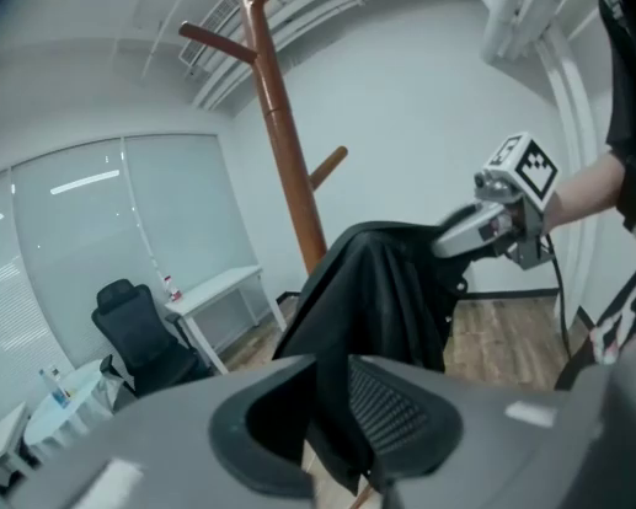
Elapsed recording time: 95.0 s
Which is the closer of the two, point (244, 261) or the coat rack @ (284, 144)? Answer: the coat rack @ (284, 144)
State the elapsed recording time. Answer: 95.0 s
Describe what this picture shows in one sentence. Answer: A black garment is held up by a second gripper device in a person's hand beside a wooden coat rack, in a white room with a chair and tables.
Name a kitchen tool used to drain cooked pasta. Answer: A colander
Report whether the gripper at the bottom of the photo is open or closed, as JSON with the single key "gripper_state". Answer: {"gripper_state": "open"}
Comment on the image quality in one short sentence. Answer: The image is evenly lit but slightly soft, with wide-angle distortion.
